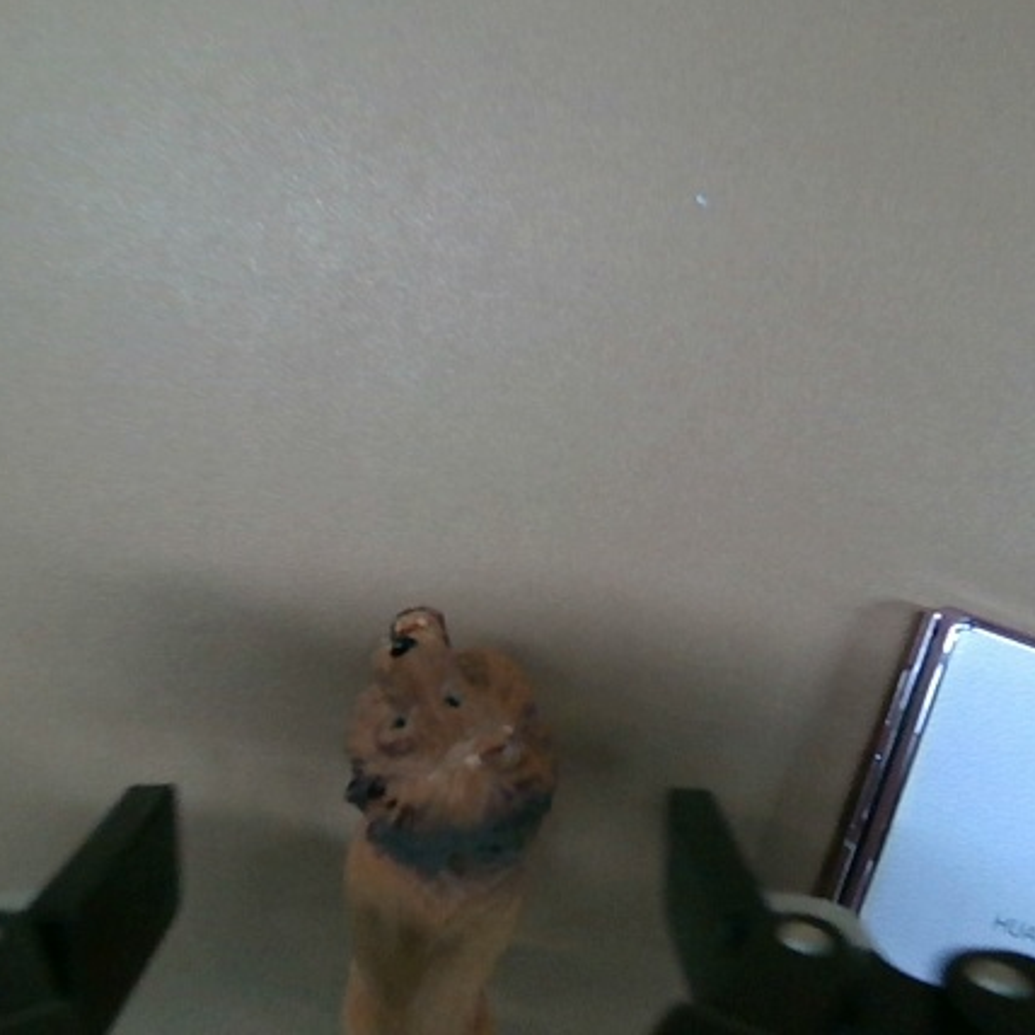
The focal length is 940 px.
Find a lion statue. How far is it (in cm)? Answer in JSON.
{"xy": [438, 804], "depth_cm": 14.4}
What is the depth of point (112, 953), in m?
0.127
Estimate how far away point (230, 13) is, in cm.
19.7
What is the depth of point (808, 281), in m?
0.201
